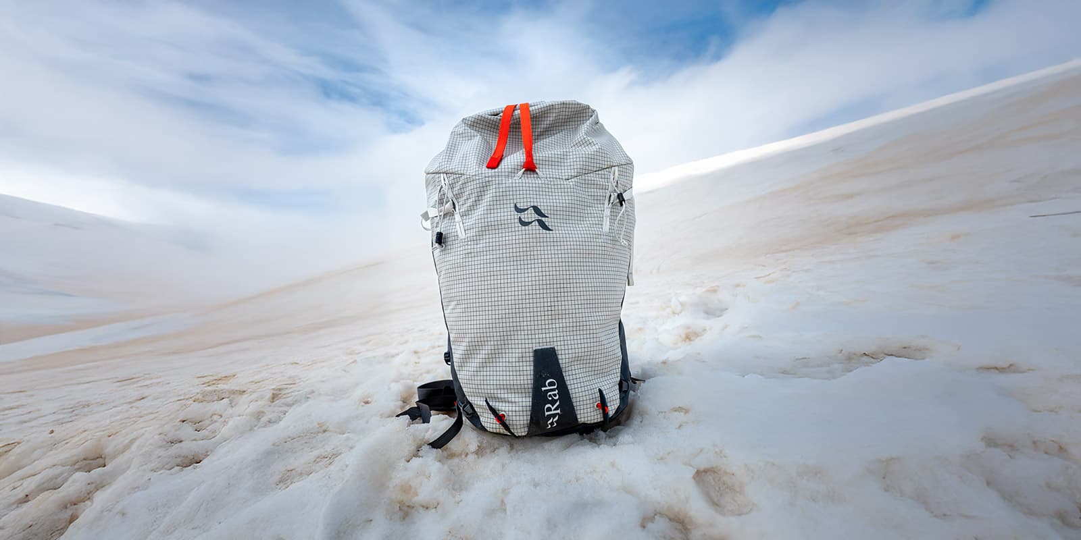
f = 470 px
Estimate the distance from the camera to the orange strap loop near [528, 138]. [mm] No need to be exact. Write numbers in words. seven hundred eighty-one millimetres
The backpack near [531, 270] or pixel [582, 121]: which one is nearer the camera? the backpack near [531, 270]
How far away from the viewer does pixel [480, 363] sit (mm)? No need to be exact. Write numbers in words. seven hundred ten millimetres
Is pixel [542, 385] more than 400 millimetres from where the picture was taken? yep
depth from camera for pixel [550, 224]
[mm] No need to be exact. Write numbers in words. seven hundred twenty-eight millimetres
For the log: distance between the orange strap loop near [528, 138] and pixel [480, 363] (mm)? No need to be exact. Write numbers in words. three hundred seventy-five millimetres
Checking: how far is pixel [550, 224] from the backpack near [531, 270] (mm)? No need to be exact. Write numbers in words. eighty-one millimetres
